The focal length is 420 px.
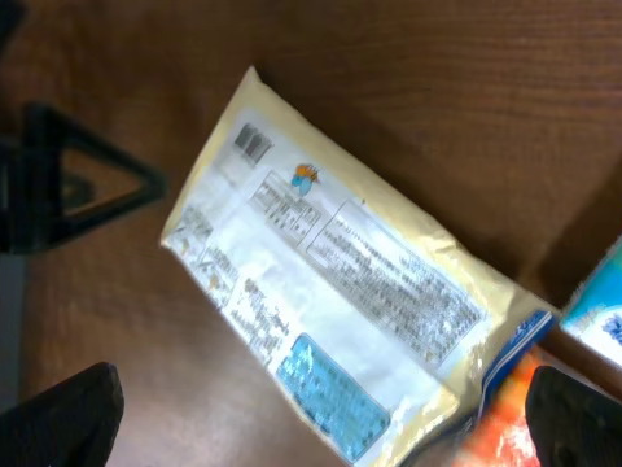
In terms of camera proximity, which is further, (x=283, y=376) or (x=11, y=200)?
(x=283, y=376)

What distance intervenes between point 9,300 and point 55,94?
216 millimetres

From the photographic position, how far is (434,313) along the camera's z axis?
7.30 inches

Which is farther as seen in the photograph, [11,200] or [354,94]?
[354,94]

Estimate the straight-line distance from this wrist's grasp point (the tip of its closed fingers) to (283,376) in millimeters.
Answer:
143

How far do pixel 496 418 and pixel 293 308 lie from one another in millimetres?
108

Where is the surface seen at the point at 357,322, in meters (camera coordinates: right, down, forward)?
(0.023, 0.043, 0.205)

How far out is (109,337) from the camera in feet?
1.23

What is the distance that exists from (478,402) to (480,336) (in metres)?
0.03

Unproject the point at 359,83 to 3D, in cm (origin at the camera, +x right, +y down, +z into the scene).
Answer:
(2.8, -8.5, 23.6)

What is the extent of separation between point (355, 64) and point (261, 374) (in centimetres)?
20.4

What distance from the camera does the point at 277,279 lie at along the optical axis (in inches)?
9.04

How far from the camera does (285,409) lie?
0.892 ft

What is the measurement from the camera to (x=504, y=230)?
0.650ft

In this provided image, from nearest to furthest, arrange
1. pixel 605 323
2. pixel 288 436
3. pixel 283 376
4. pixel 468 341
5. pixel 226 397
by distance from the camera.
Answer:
pixel 605 323, pixel 468 341, pixel 283 376, pixel 288 436, pixel 226 397

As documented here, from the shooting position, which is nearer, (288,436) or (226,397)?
(288,436)

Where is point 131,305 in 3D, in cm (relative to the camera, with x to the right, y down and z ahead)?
(-15.0, 6.0, 35.5)

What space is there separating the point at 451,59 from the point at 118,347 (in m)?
0.34

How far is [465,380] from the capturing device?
0.18m

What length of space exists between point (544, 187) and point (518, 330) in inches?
2.63

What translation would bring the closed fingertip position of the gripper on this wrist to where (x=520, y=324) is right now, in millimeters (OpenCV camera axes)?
(84, 3, 75)

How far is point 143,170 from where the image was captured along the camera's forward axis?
236 millimetres

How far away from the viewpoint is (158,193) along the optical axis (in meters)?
0.25

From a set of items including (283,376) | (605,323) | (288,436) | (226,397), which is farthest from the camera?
(226,397)

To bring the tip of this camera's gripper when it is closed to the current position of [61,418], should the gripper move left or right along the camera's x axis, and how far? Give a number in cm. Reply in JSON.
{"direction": "left", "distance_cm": 4.7}

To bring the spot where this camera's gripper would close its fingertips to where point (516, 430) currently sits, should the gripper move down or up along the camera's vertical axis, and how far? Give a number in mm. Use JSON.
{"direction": "down", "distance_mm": 48}

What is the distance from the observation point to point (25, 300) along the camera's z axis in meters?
0.45
